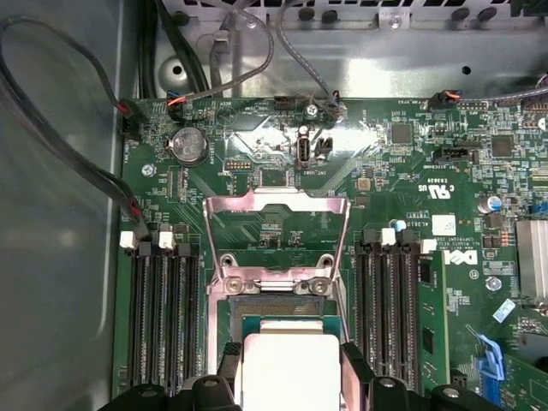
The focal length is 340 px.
The cpu at x=289, y=372 — depth? I need it in cm. Around 14.3 centimeters.
In this picture, how far from the camera is the spot at x=179, y=282? I need it in cm. Roughly 18.7 centimeters.
camera to the spot at x=329, y=72 longer than camera to the spot at x=106, y=83? (yes/no) yes
At what distance from the camera does the spot at x=88, y=390 appear? I need it in cm. It's 16.9 centimeters away.
Of the spot at x=56, y=215 and the spot at x=280, y=60, which is a longer way from the camera? The spot at x=280, y=60 is the more distant one.
camera to the spot at x=504, y=36 distance pls
I need it in cm. I'd estimate 21.7 centimeters.
need distance the cpu at x=289, y=372 to the spot at x=504, y=36
I need it in cm. I get 24.2 centimeters.
